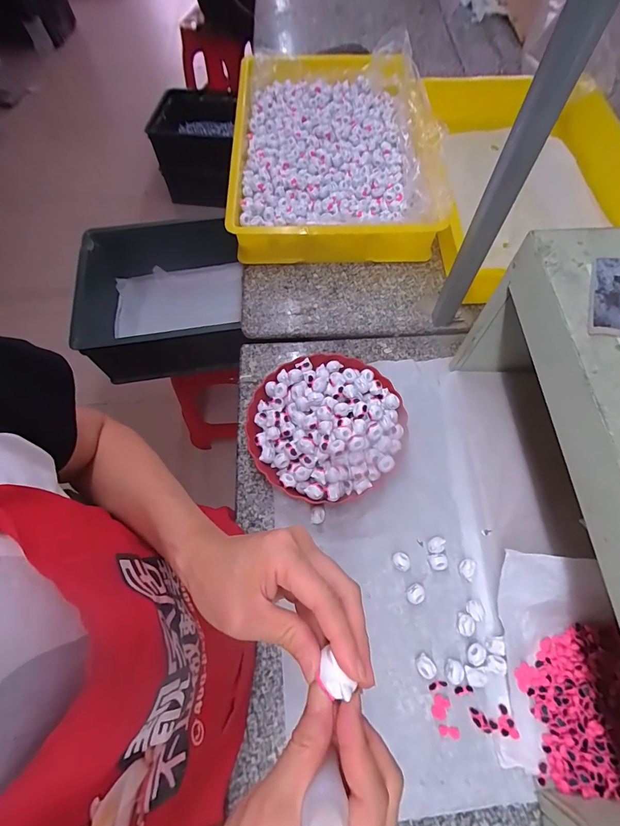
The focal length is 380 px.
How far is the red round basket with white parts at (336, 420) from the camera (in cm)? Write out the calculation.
Endpoints: (245, 427), (406, 427)
Actual size: about 25.3 cm
Size in pixels = 406 - 245 = 161 px
Distance = focal length * actual size / size in pixels = 380 * 25.3 / 161 = 59.7 cm
